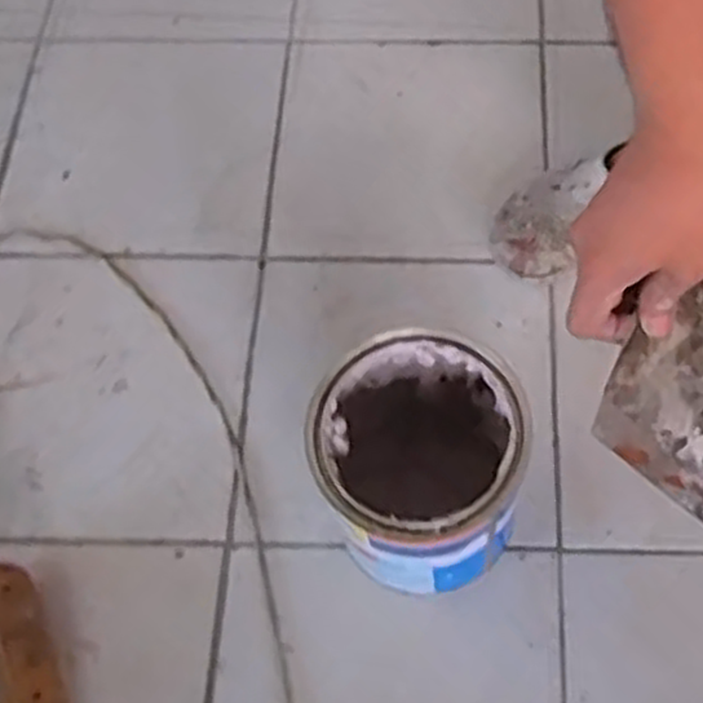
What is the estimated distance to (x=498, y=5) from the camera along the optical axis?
1.133m

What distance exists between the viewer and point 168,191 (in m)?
1.051

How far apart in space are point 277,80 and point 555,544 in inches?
24.94

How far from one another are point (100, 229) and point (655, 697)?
74.1cm

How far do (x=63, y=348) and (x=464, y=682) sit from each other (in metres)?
0.523

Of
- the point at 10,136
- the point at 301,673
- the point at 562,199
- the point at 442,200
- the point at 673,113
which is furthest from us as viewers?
the point at 10,136

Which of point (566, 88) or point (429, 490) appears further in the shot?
point (566, 88)

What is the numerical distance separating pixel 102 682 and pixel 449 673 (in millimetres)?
298

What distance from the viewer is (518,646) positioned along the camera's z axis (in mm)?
812

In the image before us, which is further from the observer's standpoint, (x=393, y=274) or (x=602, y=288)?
(x=393, y=274)

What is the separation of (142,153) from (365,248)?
0.291 meters

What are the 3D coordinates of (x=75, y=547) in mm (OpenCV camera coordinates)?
(-252, 181, 889)

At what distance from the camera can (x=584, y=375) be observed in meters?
0.901

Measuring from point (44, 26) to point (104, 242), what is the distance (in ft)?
1.134

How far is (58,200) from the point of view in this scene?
107.4cm

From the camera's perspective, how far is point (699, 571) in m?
0.813

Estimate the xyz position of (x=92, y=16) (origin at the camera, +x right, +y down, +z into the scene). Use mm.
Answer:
(-322, -424, 1190)

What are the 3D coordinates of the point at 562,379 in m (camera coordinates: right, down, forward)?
(0.213, 0.028, 0.903)

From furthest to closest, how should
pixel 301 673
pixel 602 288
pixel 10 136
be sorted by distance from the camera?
pixel 10 136, pixel 301 673, pixel 602 288

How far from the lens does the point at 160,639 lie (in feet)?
2.765

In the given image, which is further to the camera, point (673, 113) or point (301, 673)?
point (301, 673)

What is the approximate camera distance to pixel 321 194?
103.9cm

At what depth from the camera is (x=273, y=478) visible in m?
0.897
